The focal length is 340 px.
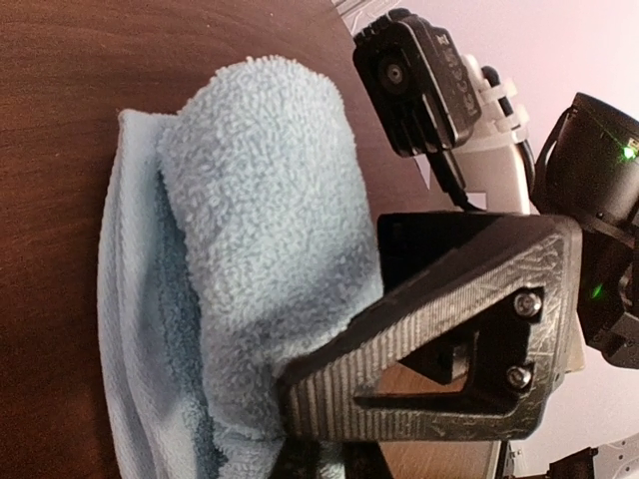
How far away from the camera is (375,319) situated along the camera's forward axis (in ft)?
0.230

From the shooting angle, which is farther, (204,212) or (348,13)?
(348,13)

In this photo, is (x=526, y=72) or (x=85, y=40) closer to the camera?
(x=85, y=40)

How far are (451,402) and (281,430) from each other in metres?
0.045

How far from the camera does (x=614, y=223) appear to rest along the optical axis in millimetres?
117

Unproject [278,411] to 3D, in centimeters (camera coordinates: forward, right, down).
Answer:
(7.7, -1.3, 4.1)

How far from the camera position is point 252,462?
7.9 centimetres

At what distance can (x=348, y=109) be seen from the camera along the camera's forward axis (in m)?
0.304

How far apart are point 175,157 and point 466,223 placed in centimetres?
9.7

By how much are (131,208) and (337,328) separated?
0.071 metres

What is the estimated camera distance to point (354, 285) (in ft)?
0.276

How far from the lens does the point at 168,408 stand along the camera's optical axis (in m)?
0.085

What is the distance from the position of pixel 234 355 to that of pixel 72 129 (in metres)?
0.101

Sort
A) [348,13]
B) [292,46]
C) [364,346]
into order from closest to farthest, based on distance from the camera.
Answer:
[364,346] < [292,46] < [348,13]

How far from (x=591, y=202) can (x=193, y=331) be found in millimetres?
173

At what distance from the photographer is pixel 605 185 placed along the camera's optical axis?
0.114 metres

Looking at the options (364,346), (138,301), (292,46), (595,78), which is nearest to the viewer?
(364,346)

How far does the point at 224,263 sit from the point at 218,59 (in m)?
0.159

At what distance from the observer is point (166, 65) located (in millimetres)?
138

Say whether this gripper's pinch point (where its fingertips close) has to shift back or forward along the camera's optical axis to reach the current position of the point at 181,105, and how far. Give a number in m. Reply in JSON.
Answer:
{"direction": "forward", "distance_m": 0.047}

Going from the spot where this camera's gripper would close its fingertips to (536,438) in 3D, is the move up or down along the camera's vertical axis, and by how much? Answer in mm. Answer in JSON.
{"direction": "down", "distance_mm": 321}

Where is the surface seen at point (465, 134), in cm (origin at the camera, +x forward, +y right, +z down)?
(11.1, 5.0, -4.2)

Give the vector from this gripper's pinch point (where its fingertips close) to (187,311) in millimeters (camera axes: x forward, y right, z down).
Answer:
(6, -46, -33)

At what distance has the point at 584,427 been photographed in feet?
1.473

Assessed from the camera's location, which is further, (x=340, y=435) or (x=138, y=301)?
(x=138, y=301)

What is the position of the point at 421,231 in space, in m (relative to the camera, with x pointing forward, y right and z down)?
(0.133, 0.038, -0.008)

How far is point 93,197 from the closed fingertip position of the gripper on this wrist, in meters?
0.109
